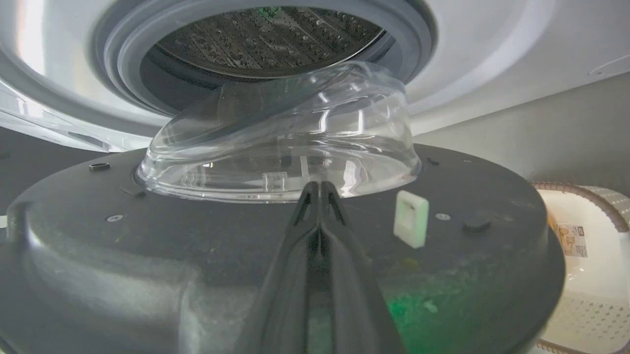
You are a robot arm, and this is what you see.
* **farther item, point column 124, row 12 vs point column 47, row 102:** Point column 47, row 102.
* **straight-line distance point column 578, row 94 to point column 500, row 125:** 130 millimetres.
* **distance from camera to point column 488, row 39:** 211 millimetres.
* **point column 108, row 79 / point column 124, row 12 distance:** 108 millimetres.
* **point column 500, row 125 distance to camera:** 485 millimetres.
* **distance point column 47, row 102 to point column 488, row 39:** 436 millimetres.
* **point column 410, row 21 vs point column 578, row 94 closest:** Point column 410, row 21.
* **depth of point column 108, row 79:** 214 millimetres.
